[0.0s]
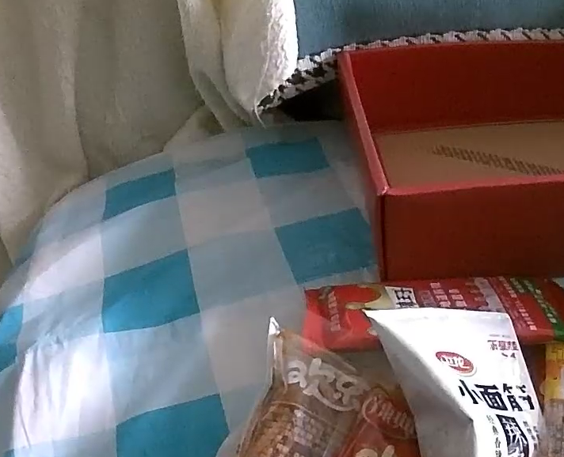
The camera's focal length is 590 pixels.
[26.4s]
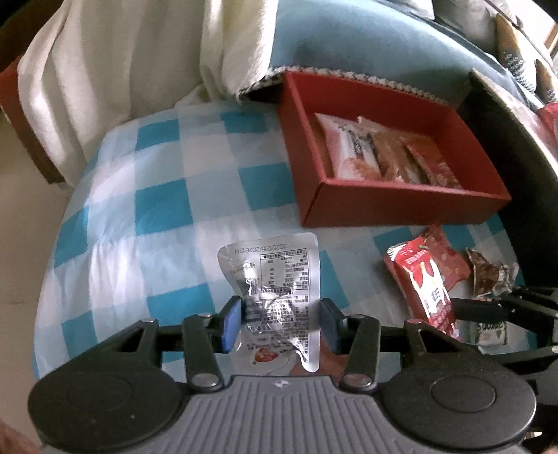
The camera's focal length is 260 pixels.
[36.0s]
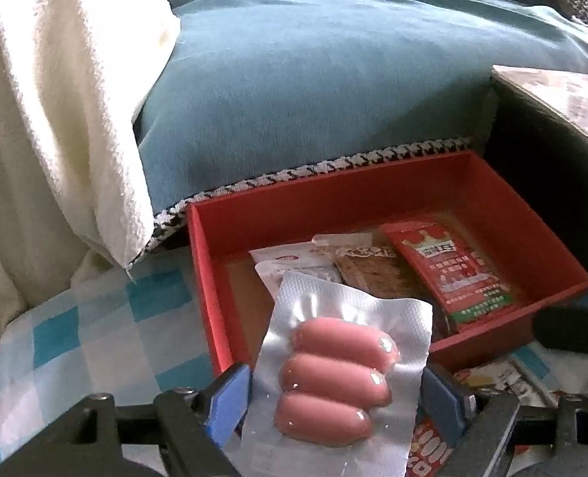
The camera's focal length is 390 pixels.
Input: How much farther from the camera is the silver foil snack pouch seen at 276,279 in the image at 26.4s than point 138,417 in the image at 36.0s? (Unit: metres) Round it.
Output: 0.06 metres.
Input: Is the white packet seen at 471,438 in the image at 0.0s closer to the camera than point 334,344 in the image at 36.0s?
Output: Nope.
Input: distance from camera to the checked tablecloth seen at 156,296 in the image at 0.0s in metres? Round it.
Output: 0.33 metres.
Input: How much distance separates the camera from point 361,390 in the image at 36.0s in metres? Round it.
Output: 0.14 metres.
